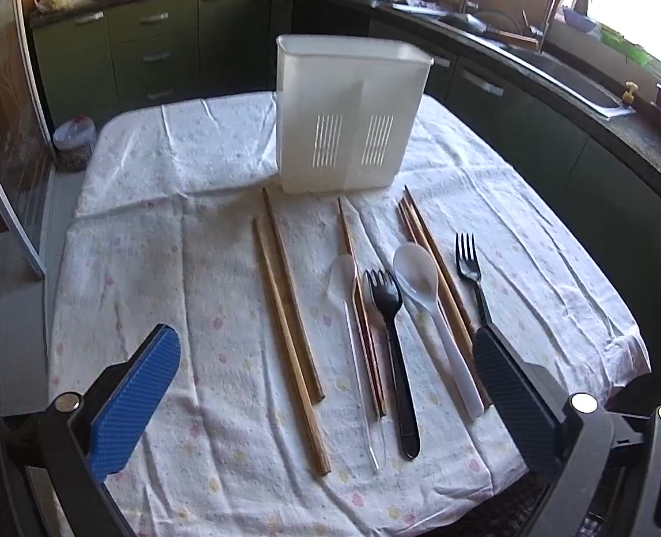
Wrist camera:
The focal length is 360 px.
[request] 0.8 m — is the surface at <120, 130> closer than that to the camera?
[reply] yep
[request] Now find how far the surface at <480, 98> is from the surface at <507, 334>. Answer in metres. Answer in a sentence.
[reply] They're about 0.702 m apart.
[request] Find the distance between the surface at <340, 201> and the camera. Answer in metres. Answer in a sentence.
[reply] That's 0.369 m.
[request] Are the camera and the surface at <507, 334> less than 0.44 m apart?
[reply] yep
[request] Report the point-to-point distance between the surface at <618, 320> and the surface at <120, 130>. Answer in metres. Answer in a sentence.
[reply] It's about 0.712 m.
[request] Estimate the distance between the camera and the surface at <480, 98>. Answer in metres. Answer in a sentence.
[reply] Its depth is about 0.757 m.
